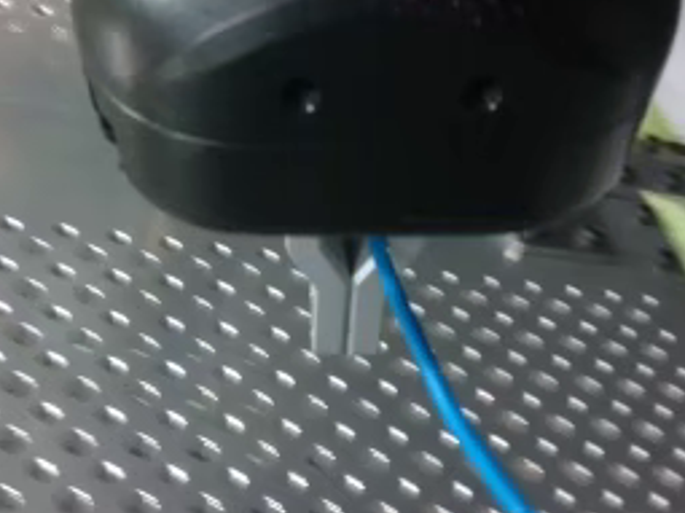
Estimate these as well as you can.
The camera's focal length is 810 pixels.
Q1. The point at 159,345 and the point at 597,388: which is further from the camera?
A) the point at 597,388
B) the point at 159,345
A1. A) the point at 597,388

Q2. Which has the larger depth value, the point at 63,165 or the point at 197,396?
A) the point at 63,165
B) the point at 197,396
A2. A) the point at 63,165

Q3. Judging from the image, how far is the point at 466,508 from the point at 63,165?
A) 0.21 meters
B) 0.11 meters
C) 0.76 meters
D) 0.39 meters
A3. A) 0.21 meters

Q4. Not the pixel distance, the real one: how far is the point at 597,388 from the point at 159,345?
A) 0.27 meters
B) 0.18 meters
A4. B) 0.18 meters

Q5. How far is the point at 197,396 located from the point at 14,291?
A) 0.13 meters
B) 0.39 meters
C) 0.23 meters
D) 0.08 meters
A5. D) 0.08 meters

Q6. Depth to the point at 624,508, please.
A) 0.15 meters
B) 0.07 meters
C) 0.04 meters
D) 0.30 meters
A6. D) 0.30 meters

